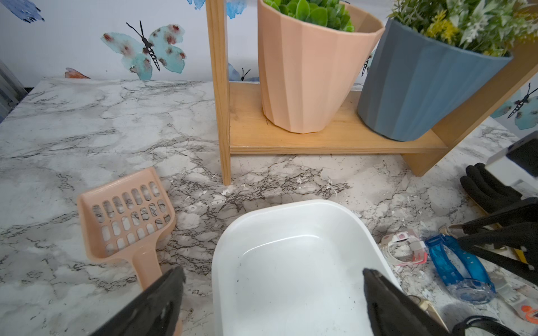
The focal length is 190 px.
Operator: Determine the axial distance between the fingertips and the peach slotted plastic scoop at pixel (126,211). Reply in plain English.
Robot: In the gripper's forward direction, the gap from the tips to the peach slotted plastic scoop at pixel (126,211) measures 13.2 centimetres.
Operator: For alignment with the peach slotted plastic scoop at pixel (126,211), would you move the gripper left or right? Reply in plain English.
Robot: The peach slotted plastic scoop at pixel (126,211) lies to the gripper's left.
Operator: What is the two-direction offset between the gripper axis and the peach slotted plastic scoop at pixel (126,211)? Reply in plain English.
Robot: To line the gripper up with the peach slotted plastic scoop at pixel (126,211) in its own frame, it should move 18.8 centimetres to the left and 6.5 centimetres down.
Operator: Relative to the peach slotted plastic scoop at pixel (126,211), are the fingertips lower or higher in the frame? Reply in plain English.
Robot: The fingertips are lower in the frame.
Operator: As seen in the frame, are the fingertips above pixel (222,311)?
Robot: Yes.
